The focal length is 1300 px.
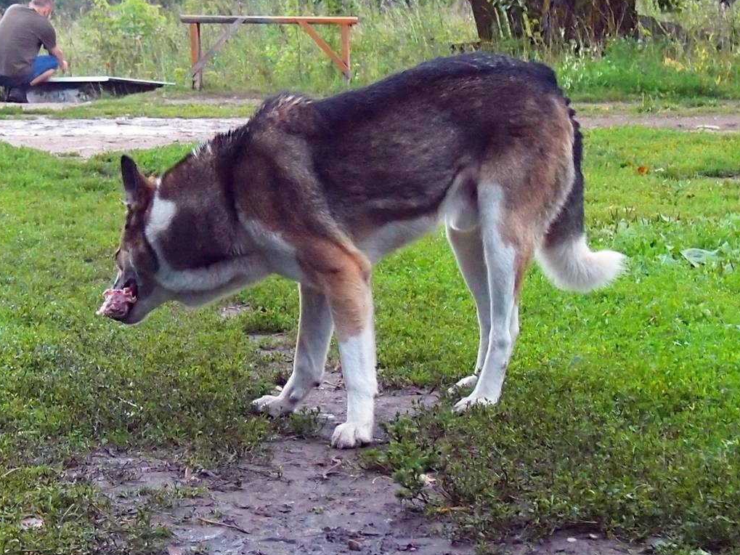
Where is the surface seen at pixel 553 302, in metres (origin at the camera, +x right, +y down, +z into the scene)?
(1.01, 0.14, 7.17)

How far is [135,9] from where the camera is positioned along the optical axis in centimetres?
2378

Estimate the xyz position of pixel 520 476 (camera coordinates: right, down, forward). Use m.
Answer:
(0.52, 0.68, 4.48)

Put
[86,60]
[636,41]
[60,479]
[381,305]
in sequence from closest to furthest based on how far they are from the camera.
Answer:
[60,479] → [381,305] → [636,41] → [86,60]

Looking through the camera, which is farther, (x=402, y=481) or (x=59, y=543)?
(x=402, y=481)

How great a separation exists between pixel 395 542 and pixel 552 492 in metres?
0.55

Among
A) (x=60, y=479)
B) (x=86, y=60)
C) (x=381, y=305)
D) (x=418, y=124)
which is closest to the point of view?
(x=60, y=479)

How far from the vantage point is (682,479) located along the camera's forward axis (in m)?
4.28

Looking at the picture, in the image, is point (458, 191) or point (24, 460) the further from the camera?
point (458, 191)

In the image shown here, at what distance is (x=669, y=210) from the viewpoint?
9.29 metres

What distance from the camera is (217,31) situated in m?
23.9

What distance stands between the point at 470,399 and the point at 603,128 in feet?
28.0

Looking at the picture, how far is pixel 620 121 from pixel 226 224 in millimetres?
9853

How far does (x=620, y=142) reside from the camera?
1254 centimetres

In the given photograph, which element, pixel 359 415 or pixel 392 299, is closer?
pixel 359 415

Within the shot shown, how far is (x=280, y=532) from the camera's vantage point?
432cm

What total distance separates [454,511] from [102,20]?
21076 mm

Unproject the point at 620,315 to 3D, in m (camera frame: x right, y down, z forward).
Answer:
(1.29, 0.20, 6.68)

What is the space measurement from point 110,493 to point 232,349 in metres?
2.06

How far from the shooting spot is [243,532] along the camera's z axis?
4.31m

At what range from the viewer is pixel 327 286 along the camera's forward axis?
546 centimetres

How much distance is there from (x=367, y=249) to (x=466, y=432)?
1.09 meters

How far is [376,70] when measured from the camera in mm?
19667
